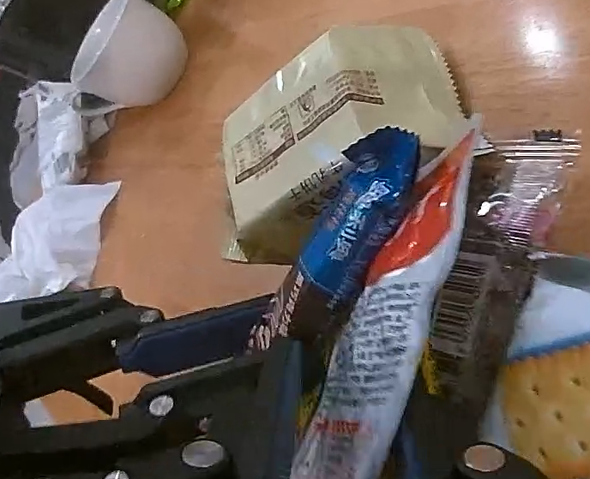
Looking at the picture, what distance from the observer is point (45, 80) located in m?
0.433

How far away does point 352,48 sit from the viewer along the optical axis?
0.185 metres

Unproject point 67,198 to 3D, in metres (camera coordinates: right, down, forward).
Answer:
(-0.185, -0.032, 0.400)

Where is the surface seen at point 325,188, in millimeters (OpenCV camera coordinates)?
(10, -16, 167)

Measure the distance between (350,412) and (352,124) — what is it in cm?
9.3

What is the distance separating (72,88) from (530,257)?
1.393 feet

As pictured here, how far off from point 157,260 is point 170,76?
0.467 ft

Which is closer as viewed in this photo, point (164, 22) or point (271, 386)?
point (271, 386)

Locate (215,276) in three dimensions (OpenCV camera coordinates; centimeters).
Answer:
(-4.0, 1.9, 26.3)

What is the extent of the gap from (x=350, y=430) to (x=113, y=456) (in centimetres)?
6.3

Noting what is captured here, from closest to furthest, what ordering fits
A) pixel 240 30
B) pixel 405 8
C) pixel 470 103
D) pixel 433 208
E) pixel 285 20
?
pixel 433 208
pixel 470 103
pixel 405 8
pixel 285 20
pixel 240 30

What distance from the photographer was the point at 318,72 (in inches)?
7.29

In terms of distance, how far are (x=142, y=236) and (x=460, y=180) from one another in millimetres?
258

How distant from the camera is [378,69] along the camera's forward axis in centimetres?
18.1

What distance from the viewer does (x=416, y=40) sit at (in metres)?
0.199

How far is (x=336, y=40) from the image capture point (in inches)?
7.36

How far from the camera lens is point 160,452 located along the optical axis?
12.4 cm

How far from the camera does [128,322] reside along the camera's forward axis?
0.575ft

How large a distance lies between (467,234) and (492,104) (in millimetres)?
52

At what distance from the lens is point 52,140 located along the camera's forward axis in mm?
447

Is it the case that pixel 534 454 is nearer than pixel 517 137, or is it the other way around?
pixel 534 454

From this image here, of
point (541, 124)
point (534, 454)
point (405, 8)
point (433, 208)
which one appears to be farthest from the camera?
point (405, 8)

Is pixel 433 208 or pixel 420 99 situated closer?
pixel 433 208
